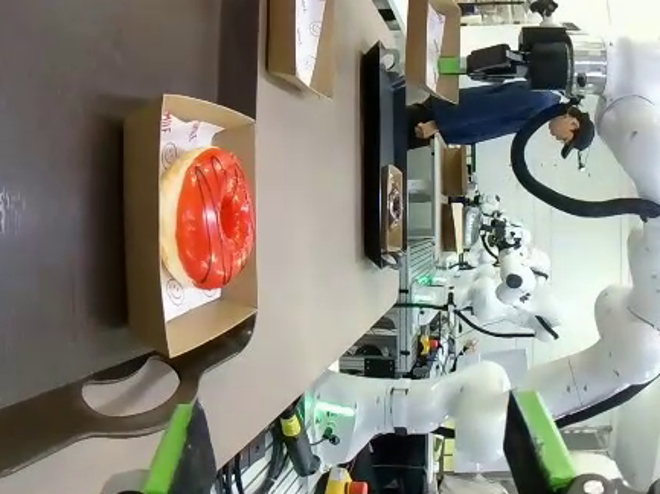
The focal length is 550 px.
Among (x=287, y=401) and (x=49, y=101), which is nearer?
(x=49, y=101)

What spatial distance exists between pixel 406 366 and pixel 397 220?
1771mm

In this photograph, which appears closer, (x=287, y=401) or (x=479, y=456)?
(x=287, y=401)

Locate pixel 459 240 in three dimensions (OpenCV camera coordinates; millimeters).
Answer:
(634, -32, 2659)

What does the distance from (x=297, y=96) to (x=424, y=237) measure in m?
2.137

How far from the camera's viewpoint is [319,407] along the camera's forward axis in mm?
1060

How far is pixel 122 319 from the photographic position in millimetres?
307

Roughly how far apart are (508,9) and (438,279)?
2422 millimetres

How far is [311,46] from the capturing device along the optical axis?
1.976ft

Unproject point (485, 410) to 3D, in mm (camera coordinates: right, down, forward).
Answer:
(287, 311, 979)

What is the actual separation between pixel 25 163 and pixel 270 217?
31.0 cm

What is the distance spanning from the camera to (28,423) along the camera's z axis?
0.220 metres

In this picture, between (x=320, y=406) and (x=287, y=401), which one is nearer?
(x=287, y=401)

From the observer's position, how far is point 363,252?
895 millimetres

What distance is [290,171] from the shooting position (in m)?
0.580

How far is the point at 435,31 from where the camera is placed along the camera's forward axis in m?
0.653

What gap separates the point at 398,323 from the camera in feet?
8.417

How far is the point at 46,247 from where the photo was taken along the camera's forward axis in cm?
24.8

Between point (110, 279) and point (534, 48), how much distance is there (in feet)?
1.965

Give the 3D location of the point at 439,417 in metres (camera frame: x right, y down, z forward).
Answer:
(0.211, 0.336, 1.037)

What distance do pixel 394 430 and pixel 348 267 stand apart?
43.1cm

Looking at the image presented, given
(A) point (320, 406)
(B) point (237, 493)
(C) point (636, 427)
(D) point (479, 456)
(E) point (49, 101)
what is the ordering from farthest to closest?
1. (C) point (636, 427)
2. (A) point (320, 406)
3. (D) point (479, 456)
4. (B) point (237, 493)
5. (E) point (49, 101)

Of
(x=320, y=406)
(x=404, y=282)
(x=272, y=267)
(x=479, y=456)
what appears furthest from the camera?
(x=404, y=282)
